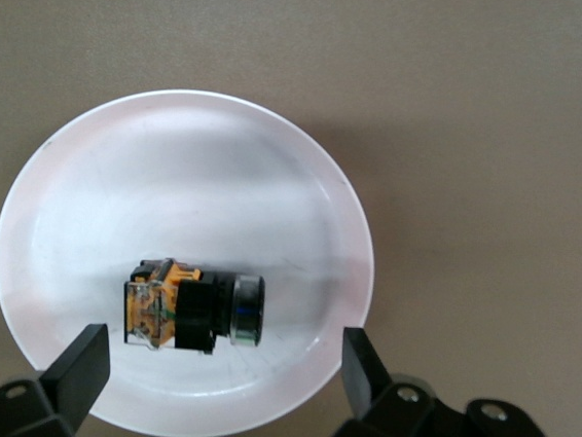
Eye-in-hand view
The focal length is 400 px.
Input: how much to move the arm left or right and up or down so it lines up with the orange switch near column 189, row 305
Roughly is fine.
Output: left by 2 centimetres; up by 0 centimetres
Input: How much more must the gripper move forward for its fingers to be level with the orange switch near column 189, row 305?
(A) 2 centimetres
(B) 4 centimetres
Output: A
